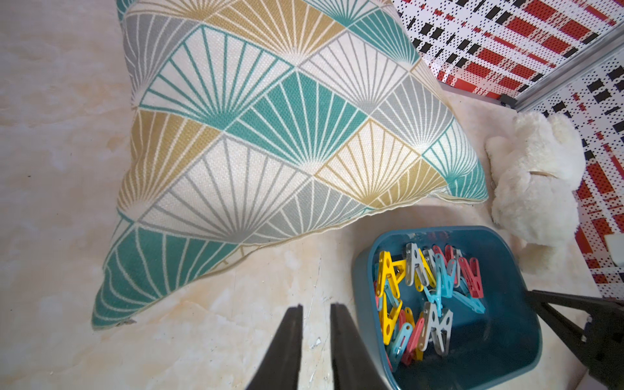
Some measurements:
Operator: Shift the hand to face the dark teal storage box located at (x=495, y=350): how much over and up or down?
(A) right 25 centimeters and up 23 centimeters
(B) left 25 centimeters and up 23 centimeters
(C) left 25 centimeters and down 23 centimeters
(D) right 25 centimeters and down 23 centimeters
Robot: D
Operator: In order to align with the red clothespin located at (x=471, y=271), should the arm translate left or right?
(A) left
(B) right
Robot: B
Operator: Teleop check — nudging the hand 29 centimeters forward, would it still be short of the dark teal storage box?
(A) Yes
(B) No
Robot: B
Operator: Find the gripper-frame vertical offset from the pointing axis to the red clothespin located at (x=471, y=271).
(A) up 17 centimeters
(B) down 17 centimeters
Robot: B
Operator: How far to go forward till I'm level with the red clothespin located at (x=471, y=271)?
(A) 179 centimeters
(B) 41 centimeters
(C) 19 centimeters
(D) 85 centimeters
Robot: C
